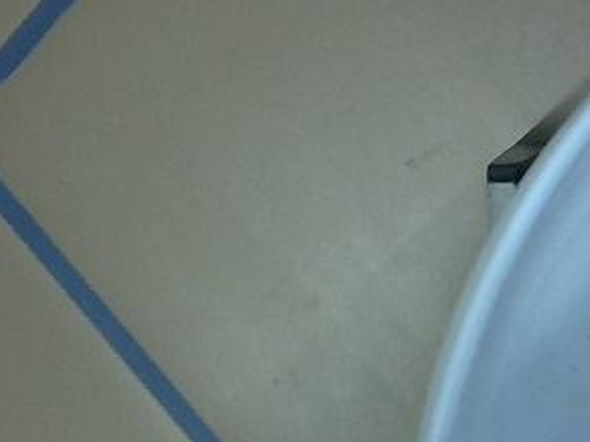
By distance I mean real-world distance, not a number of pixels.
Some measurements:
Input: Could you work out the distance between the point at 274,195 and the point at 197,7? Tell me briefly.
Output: ~7.0 centimetres
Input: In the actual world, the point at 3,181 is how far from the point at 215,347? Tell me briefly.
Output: Around 10.3 centimetres, point to point.
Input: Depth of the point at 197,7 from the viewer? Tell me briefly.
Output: 32.3 centimetres or so.
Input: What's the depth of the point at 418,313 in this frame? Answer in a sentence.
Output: That's 31.5 centimetres.
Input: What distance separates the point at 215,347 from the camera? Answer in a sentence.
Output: The point at 215,347 sits about 34.2 centimetres away.
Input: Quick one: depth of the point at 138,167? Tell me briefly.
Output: Looks like 34.0 centimetres.
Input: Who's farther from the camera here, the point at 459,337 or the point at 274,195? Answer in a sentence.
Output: My answer is the point at 274,195.
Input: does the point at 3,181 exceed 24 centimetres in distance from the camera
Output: yep
